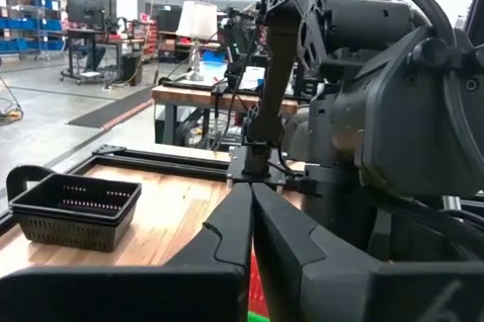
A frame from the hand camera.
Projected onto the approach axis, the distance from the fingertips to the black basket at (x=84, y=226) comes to 29 centimetres.
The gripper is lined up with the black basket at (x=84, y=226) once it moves 20 centimetres to the left and 21 centimetres down.
